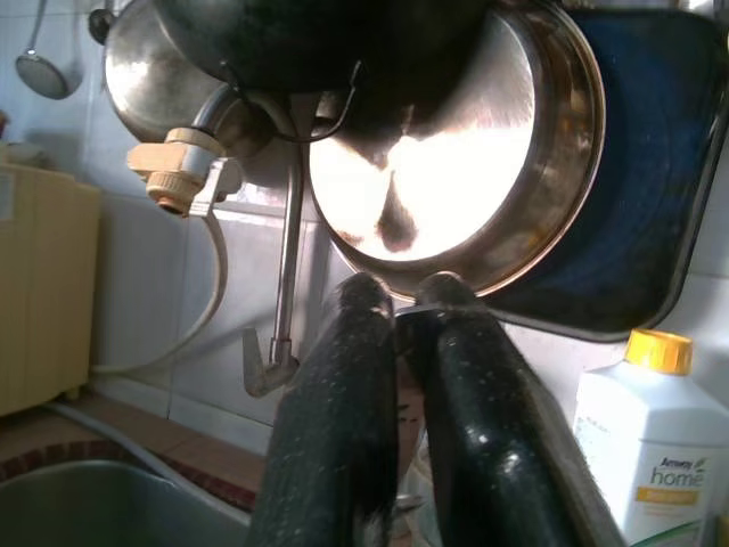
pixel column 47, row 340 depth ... 52.2 cm
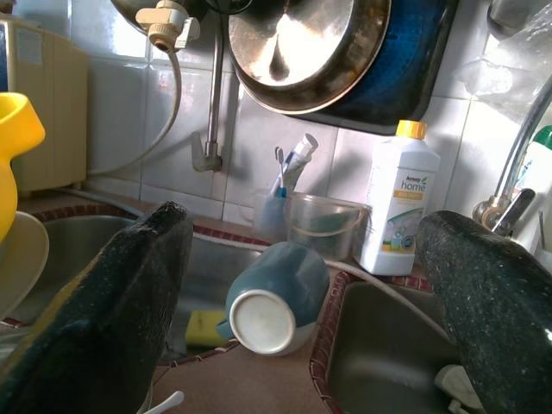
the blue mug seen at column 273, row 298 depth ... 27.1 cm
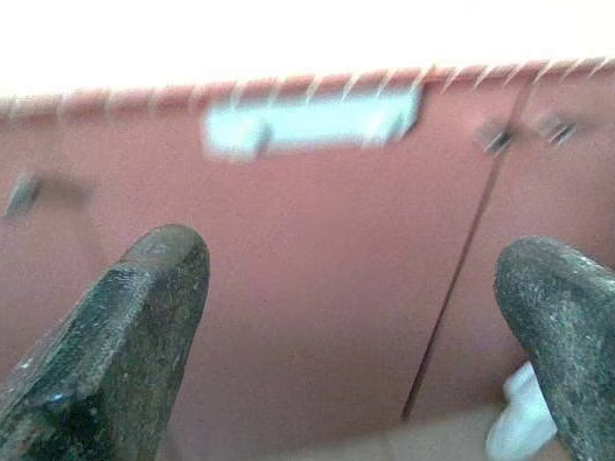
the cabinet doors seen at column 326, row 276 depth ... 44.2 cm
